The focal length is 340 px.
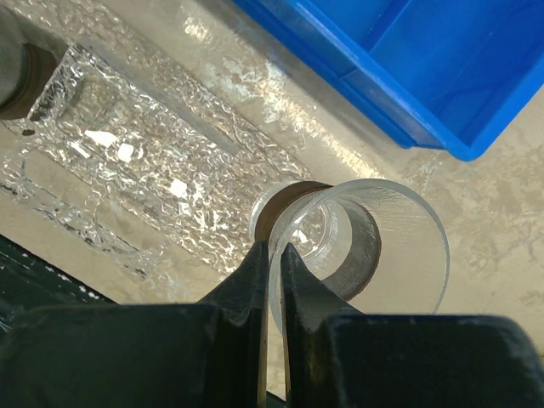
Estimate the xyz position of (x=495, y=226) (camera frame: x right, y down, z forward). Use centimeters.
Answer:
(20.4, 1.6, 31.2)

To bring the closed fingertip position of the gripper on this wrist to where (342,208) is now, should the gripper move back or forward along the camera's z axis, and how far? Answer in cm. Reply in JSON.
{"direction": "forward", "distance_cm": 3.6}

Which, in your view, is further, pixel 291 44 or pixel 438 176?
pixel 438 176

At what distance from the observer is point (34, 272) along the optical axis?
10.74 inches

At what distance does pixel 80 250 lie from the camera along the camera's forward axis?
0.276 m

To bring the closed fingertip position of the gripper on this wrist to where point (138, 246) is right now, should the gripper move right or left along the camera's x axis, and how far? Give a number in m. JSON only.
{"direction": "left", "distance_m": 0.098}

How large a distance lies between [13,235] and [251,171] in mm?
199

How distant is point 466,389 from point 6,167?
0.245m

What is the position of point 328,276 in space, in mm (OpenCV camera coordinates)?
(28, 38, 190)

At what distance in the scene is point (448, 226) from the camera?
0.307 m

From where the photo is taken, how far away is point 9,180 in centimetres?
20.1

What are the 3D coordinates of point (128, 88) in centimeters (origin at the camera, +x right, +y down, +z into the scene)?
(-8.2, -6.6, 18.1)

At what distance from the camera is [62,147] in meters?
0.199

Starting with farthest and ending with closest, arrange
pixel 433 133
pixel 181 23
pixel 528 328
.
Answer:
pixel 528 328, pixel 181 23, pixel 433 133

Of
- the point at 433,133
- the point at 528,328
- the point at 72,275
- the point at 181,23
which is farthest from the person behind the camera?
the point at 528,328

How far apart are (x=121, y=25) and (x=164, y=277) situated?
0.658 ft

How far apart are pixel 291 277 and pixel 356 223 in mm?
93

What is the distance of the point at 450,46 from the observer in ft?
0.881

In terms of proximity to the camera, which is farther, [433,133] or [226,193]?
[226,193]

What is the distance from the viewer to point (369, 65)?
185mm

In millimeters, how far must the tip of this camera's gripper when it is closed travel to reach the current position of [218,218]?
141

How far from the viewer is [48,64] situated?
196mm

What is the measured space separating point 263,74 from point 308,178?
0.090 metres

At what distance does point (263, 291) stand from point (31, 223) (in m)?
0.264

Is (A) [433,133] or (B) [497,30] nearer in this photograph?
(A) [433,133]

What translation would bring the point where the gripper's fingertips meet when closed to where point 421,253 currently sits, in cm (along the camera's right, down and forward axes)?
(7.0, 0.3, 1.0)

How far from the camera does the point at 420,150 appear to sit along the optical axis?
28.8 cm
